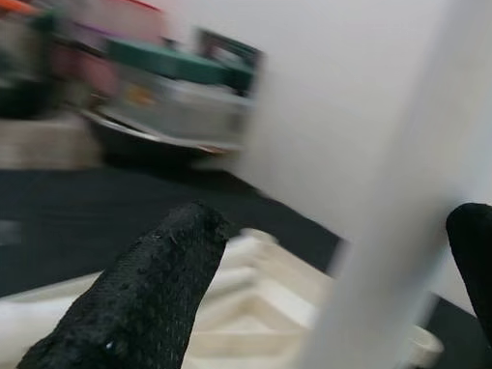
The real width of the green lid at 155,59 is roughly 5.3 cm.
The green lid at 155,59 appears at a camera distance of 81.1 cm.
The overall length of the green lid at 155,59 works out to 24.9 cm.
